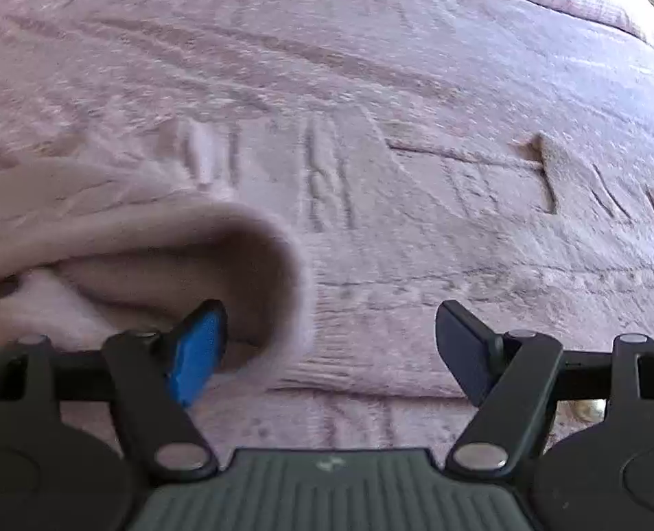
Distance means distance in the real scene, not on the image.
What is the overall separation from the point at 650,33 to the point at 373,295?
1412 millimetres

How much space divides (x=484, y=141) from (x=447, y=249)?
0.158 m

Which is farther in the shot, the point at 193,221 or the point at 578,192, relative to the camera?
the point at 578,192

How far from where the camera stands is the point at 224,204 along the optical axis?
0.525 ft

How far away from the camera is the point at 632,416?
0.065m

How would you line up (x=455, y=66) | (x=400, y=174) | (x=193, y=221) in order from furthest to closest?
(x=455, y=66) → (x=400, y=174) → (x=193, y=221)

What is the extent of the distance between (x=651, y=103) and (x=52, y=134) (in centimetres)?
77.7

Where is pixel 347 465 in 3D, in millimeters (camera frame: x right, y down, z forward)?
(3, 26, 63)

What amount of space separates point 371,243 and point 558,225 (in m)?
0.114

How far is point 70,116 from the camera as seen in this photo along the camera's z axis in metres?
0.313

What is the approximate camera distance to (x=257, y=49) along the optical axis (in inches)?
17.40

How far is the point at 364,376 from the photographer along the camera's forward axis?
19.6cm

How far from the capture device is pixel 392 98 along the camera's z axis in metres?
0.409

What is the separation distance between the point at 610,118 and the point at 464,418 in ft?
1.551

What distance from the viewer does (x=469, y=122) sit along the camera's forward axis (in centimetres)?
40.9

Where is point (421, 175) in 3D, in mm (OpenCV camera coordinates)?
(61, -57, 320)

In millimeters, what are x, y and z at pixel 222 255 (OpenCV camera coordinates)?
(-34, -3, 167)

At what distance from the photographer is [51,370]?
8.4cm

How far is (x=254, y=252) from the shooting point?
161 mm

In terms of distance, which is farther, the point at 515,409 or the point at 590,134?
the point at 590,134

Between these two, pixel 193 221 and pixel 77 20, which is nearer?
pixel 193 221

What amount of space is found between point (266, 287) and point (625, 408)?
0.377 ft

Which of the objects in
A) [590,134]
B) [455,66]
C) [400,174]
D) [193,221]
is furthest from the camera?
[455,66]
